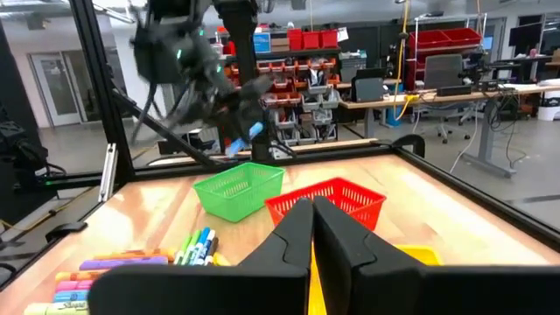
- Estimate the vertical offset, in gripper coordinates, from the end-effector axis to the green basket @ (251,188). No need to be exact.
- It's 0.17 meters down.
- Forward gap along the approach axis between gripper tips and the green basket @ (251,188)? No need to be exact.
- The green basket is 0.35 meters ahead.
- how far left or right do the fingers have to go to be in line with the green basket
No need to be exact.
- Probably 0.06 meters to the left.
